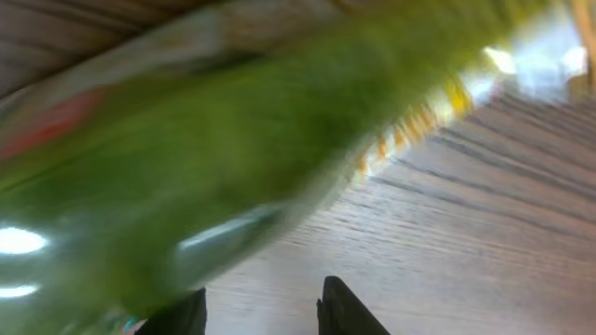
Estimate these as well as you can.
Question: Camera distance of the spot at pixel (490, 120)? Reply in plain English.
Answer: The depth is 0.134 meters.

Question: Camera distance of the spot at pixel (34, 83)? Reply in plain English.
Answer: The depth is 0.095 meters.

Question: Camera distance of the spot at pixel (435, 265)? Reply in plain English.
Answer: The depth is 0.183 meters.

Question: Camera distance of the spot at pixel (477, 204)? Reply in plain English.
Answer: The depth is 0.161 meters.

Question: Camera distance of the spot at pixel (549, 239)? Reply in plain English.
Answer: The depth is 0.186 meters.

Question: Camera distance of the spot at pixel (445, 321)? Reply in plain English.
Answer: The depth is 0.218 meters.

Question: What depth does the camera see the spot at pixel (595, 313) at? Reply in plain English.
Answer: Close to 0.243 meters.

